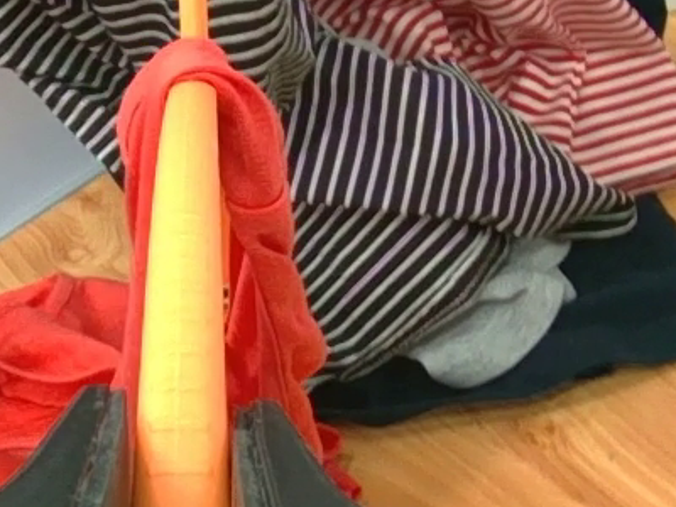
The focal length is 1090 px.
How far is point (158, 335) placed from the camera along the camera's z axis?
136 millimetres

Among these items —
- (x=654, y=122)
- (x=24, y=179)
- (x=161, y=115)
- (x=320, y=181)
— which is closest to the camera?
(x=161, y=115)

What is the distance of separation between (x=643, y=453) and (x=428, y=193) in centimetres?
16.8

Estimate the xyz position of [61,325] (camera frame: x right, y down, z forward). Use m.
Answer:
(-0.144, 0.037, 0.554)

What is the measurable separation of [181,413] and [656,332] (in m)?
0.501

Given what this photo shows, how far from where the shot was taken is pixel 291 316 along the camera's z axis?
0.187 metres

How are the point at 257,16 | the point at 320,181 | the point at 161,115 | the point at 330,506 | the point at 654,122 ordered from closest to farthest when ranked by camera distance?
the point at 330,506 → the point at 161,115 → the point at 257,16 → the point at 320,181 → the point at 654,122

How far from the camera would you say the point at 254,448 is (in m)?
0.120

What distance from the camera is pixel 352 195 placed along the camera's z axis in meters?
0.568

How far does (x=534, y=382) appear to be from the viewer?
0.589 metres

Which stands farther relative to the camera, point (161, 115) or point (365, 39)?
point (365, 39)

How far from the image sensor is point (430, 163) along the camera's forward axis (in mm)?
571

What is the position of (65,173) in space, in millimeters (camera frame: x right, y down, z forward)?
(-228, -67, 888)

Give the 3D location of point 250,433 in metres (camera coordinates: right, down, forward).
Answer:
(-0.010, 0.021, 0.124)

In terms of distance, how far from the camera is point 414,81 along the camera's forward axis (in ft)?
1.853

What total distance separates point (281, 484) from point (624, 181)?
59.7 centimetres

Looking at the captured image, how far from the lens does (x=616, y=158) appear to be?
26.43 inches

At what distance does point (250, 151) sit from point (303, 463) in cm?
8.4

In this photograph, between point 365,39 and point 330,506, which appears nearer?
point 330,506

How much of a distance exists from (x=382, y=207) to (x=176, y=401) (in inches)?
17.58

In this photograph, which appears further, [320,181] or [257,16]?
[320,181]

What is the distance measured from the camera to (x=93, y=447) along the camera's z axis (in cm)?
11.8
